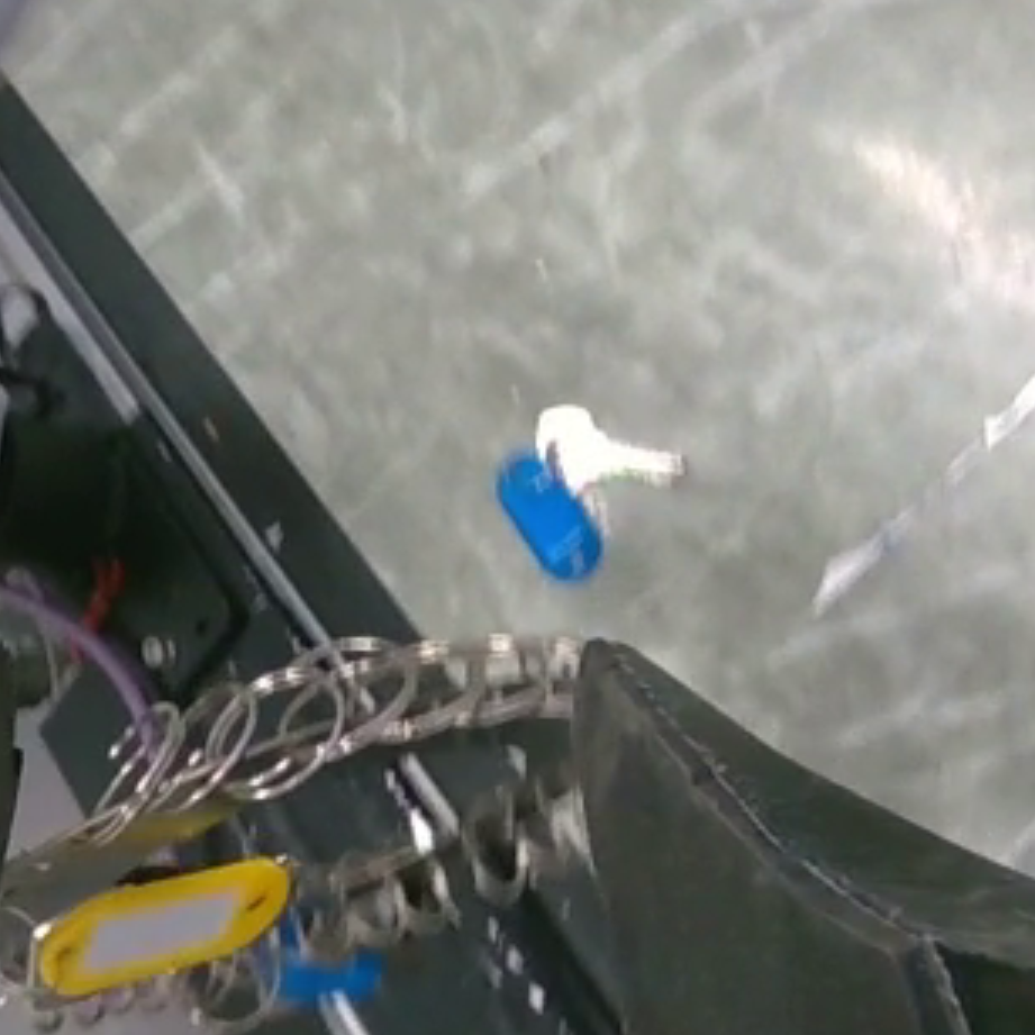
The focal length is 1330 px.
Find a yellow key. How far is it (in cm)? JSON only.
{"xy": [173, 922], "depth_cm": 21.8}
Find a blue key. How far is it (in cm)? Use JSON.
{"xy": [557, 530], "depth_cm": 42.7}
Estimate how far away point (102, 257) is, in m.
0.606
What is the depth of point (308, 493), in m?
0.504
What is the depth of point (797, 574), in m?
0.379
